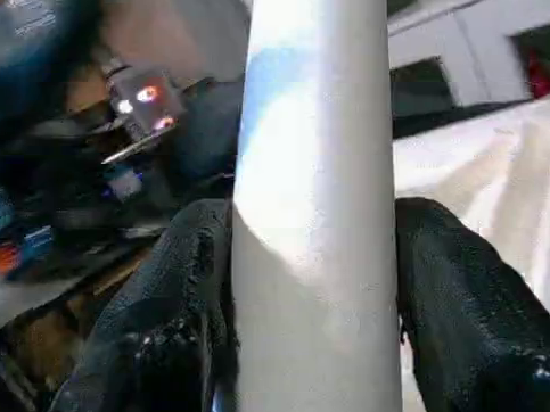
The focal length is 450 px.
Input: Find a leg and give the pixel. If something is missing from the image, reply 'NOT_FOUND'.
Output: (313, 90)
